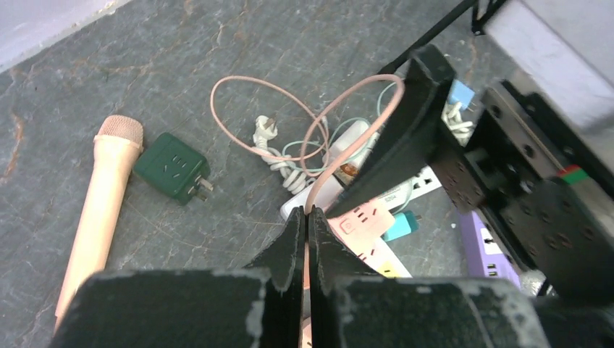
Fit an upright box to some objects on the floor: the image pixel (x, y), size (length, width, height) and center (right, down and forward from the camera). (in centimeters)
dark green power adapter: [169, 165]; [7.2, 5.5, 5.8]; [-14.5, 0.2, 36.2] cm

